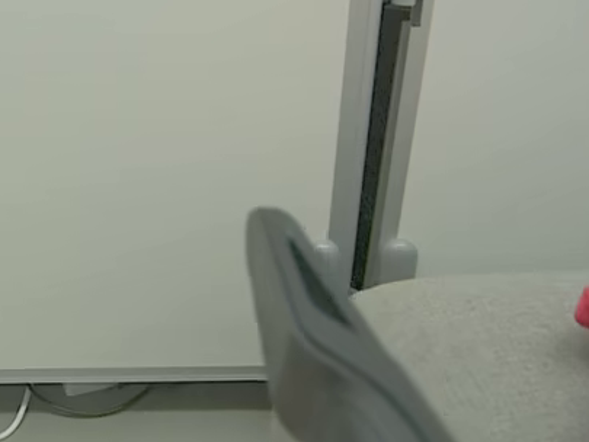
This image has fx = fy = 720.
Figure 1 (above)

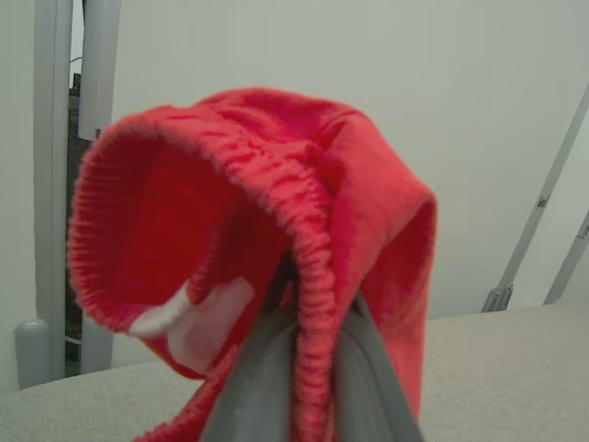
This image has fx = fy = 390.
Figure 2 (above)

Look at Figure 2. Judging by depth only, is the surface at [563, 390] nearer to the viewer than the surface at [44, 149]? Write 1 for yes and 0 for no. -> 1
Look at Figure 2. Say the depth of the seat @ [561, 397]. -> 14.4 in.
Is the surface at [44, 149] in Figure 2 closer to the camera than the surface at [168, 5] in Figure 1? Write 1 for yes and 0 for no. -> 1
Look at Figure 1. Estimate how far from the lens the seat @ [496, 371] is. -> 16.3 in.
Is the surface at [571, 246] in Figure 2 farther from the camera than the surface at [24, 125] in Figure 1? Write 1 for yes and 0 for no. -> 1
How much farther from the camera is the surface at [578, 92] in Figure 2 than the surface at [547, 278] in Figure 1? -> 14.9 in.
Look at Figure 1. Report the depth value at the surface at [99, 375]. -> 31.7 in.
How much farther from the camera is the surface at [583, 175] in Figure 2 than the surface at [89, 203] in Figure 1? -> 7.5 in.
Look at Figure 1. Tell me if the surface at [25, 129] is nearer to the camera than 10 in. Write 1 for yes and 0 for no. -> 0
